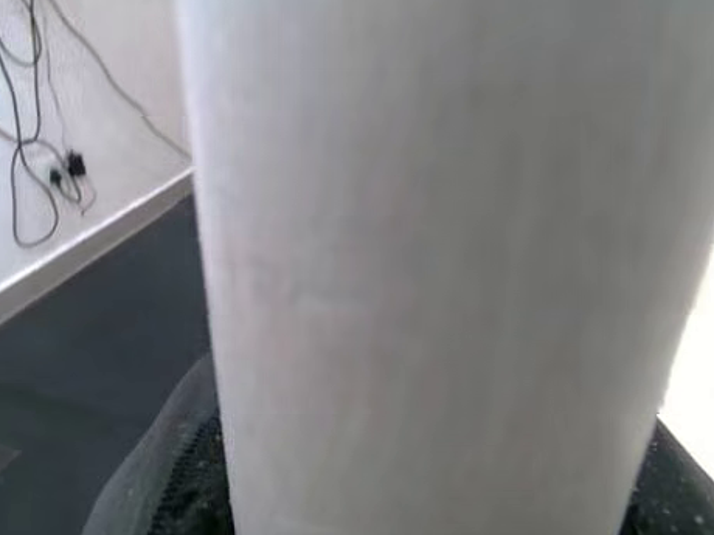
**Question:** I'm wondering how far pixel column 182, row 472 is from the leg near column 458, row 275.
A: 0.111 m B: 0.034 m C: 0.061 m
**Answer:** B

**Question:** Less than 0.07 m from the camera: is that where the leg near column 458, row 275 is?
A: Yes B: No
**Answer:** A

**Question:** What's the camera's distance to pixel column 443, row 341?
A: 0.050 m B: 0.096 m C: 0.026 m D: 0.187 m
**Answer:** A

